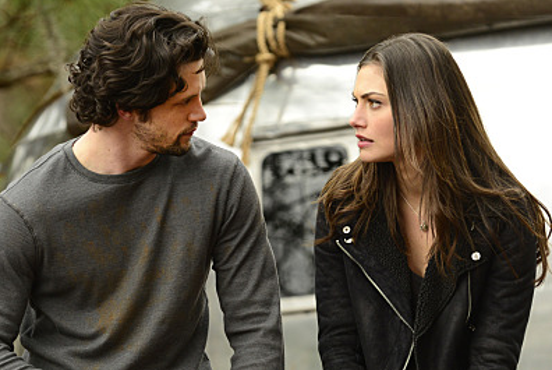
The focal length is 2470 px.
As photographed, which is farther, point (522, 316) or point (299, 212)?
point (299, 212)

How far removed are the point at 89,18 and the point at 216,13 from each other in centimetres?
189

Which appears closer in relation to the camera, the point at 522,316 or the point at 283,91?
the point at 522,316

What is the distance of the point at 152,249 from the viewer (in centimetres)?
558

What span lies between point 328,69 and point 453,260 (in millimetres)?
2995

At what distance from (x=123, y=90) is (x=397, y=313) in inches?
34.6

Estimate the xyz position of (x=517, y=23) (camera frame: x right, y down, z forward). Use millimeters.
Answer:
(811, -542, 8317)

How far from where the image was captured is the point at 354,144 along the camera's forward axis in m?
8.43

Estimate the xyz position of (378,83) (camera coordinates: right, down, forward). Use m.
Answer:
(0.25, -0.24, 5.97)

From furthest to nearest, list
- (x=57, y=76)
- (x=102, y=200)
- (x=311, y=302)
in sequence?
1. (x=57, y=76)
2. (x=311, y=302)
3. (x=102, y=200)

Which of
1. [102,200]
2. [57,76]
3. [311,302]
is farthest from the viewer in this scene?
[57,76]

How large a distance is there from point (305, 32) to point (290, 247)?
77 cm

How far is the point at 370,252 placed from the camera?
596 centimetres

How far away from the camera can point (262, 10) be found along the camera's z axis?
8.76 metres

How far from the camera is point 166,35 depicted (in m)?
5.58

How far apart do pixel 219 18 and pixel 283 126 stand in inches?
24.5

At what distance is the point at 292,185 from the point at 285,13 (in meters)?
0.60

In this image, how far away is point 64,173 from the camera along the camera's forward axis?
566 cm

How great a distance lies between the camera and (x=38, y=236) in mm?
5495

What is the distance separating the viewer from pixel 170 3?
970 centimetres

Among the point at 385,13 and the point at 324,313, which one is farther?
the point at 385,13

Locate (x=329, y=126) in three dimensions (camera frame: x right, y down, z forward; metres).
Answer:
(0.18, -0.20, 8.47)

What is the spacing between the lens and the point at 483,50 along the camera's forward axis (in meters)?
8.42
